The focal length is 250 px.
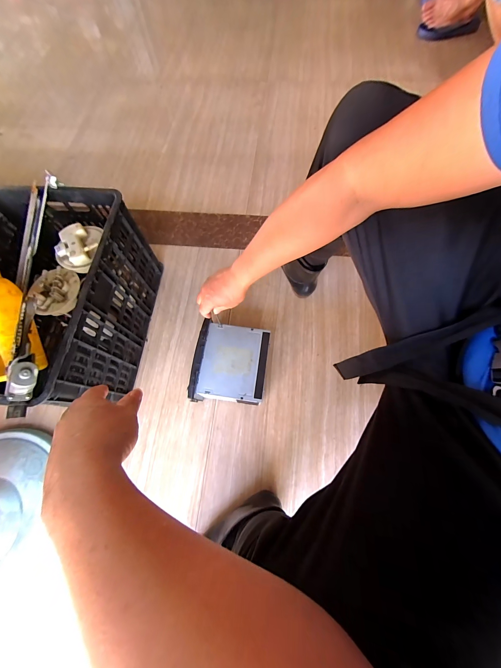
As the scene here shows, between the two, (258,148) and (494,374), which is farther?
(258,148)

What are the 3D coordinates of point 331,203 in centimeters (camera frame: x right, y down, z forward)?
(9.8, -15.8, 30.5)

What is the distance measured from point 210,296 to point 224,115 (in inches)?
42.60

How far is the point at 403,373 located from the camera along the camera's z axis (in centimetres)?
32.9

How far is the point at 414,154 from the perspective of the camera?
22.7cm

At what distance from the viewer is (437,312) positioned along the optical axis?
32.9 cm

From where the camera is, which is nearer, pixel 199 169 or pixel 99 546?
pixel 99 546

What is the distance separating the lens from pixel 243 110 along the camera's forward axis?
1106 mm

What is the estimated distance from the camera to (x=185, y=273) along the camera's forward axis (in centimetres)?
87.0

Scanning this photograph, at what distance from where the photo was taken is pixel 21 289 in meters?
0.543

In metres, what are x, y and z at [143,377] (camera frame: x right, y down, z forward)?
(-0.311, 0.126, 0.729)

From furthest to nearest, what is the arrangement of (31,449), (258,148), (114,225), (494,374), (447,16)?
(447,16), (258,148), (31,449), (114,225), (494,374)

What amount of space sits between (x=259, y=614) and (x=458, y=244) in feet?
1.311

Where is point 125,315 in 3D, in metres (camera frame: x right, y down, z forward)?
(-0.330, -0.050, 0.666)

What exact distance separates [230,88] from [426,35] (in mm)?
1109

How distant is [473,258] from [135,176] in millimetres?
1145

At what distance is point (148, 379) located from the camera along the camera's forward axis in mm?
724

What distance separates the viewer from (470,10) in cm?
123.7

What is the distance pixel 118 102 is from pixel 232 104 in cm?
56.9

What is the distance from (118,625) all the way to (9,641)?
70.8 centimetres

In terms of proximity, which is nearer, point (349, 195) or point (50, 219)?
point (349, 195)

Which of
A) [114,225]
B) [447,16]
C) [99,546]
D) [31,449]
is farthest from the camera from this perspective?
[447,16]

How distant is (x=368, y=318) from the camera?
73.9 cm
